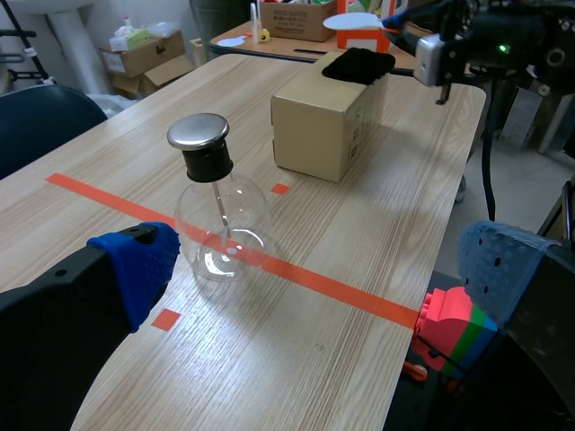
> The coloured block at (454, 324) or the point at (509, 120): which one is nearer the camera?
coloured block at (454, 324)
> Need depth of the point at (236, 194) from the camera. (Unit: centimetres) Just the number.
31.8
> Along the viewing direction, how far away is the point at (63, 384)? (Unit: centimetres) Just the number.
7.1
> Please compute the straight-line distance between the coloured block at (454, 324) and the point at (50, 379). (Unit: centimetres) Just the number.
27.7
